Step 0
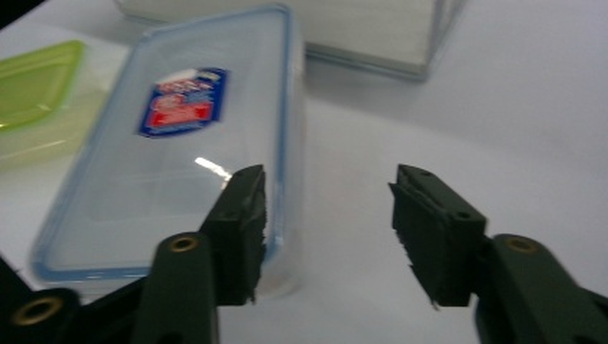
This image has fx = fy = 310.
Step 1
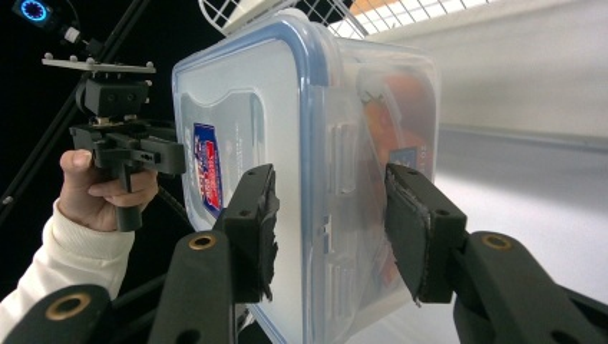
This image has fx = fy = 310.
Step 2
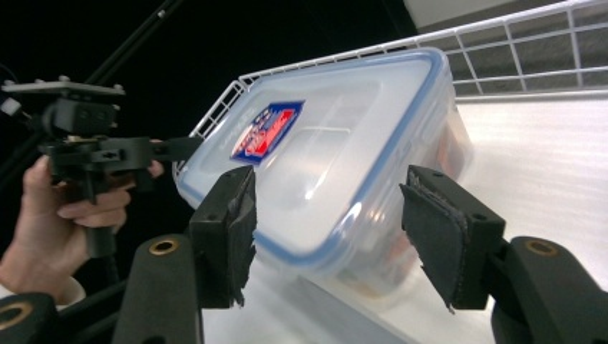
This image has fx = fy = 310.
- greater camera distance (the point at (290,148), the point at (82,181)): The point at (82,181)
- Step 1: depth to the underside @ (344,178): 92 mm
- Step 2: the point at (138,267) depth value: 61 mm
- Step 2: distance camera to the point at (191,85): 1147 mm
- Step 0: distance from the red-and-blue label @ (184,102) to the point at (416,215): 146 mm
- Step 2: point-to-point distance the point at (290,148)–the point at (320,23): 1351 mm
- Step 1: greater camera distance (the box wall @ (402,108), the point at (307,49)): The box wall @ (402,108)
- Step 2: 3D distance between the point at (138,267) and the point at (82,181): 262 mm
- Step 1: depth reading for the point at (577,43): 242 mm
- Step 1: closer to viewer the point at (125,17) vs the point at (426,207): The point at (426,207)
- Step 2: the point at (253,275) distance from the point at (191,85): 851 mm
